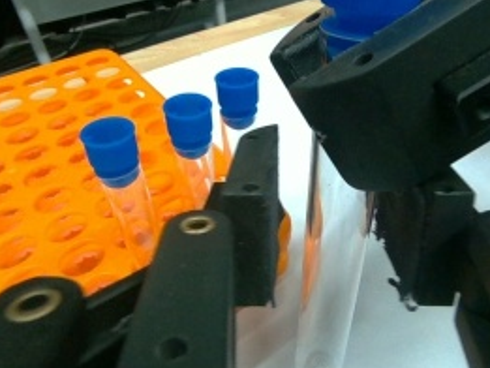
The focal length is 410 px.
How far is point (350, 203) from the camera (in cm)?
8.2
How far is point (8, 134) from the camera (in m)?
0.242
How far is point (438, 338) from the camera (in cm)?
19.2
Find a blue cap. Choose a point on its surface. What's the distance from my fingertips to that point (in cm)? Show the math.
Where the fingertips would meet: pixel (325, 174), depth ≈ 11.4 cm
Blue cap: pixel (237, 79), depth ≈ 15.1 cm
Ahead = object depth − fingertip depth = 15.1 − 11.4 = 3.7 cm
Right of the fingertips ≈ -2.9 cm
Down from the fingertips ≈ -3.2 cm
Total distance = √(ahead² + right² + down²) = √(3.7² + (-2.9)² + (-3.2)²) = 5.7 cm
